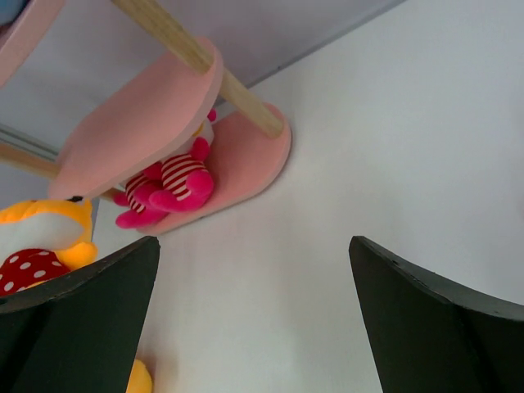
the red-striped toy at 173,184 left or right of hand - Left.
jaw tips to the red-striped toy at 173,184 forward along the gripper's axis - 28.0 cm.
